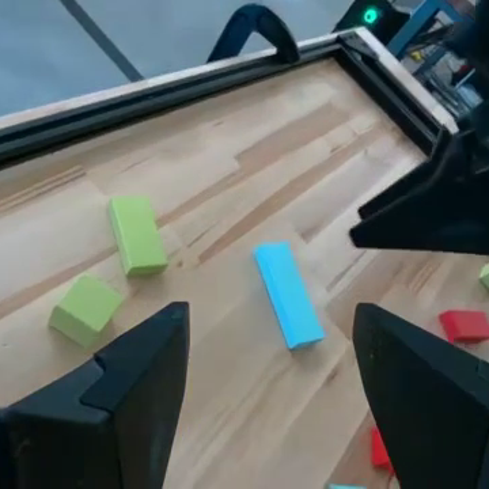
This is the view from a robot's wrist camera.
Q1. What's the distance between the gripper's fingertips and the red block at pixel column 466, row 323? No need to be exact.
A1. about 419 mm

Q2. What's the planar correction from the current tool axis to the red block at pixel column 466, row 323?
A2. 226 mm right, then 174 mm down

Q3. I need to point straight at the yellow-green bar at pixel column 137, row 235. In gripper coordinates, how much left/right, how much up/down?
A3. 85 mm left, then 46 mm down

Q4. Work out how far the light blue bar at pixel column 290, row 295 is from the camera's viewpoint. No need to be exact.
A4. about 363 mm

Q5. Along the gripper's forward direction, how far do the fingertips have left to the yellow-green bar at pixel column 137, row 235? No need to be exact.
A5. about 210 mm

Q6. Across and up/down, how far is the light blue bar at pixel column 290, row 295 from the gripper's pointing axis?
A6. 31 mm right, then 104 mm down

